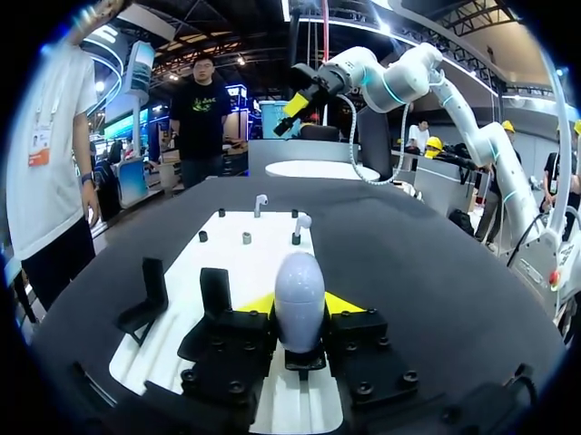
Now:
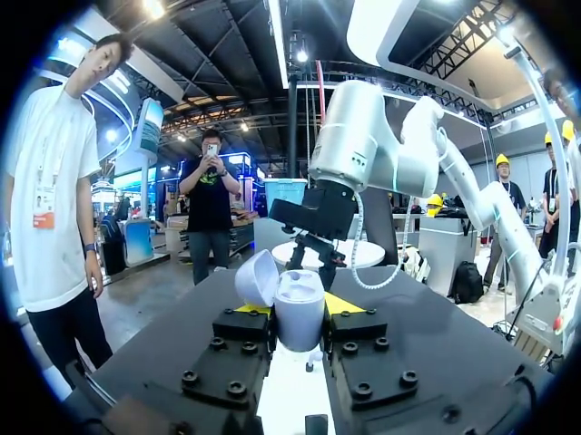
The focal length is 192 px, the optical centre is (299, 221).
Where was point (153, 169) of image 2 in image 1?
[145, 111]
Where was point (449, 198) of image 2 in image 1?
[450, 144]
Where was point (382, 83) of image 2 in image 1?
[392, 26]
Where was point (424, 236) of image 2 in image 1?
[420, 176]
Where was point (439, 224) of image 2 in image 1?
[437, 167]
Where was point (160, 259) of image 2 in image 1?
[154, 196]
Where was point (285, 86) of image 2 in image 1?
[286, 19]
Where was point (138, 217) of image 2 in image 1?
[131, 158]
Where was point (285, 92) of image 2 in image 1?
[286, 26]
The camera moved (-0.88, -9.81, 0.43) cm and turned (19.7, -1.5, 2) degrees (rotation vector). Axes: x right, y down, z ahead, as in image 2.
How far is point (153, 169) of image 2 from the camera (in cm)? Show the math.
Match in image 1: (145, 111)
Lens distortion: too large to triangulate
Depth by eye: about 483.4 cm
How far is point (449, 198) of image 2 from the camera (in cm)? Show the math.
Match in image 1: (450, 144)
Lens distortion: too large to triangulate
Depth by eye: about 171.2 cm
